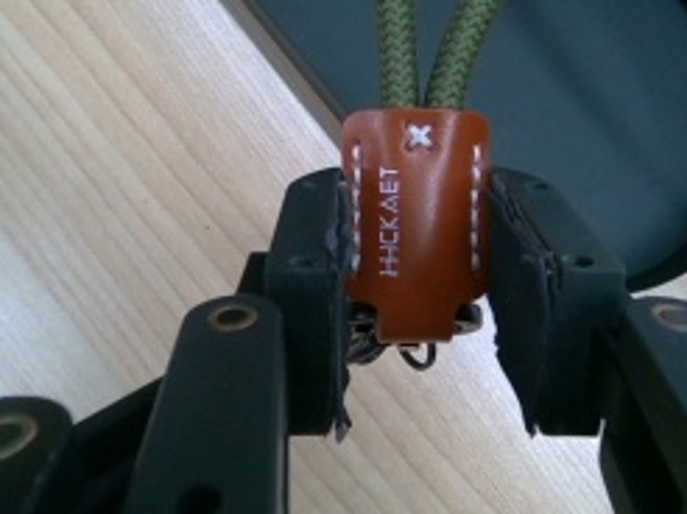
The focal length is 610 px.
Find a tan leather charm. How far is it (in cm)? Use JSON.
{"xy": [411, 149], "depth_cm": 8.4}
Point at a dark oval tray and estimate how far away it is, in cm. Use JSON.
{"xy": [629, 82], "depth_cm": 25.0}
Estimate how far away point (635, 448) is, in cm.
6.7
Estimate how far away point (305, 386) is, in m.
0.075
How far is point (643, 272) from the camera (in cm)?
23.7
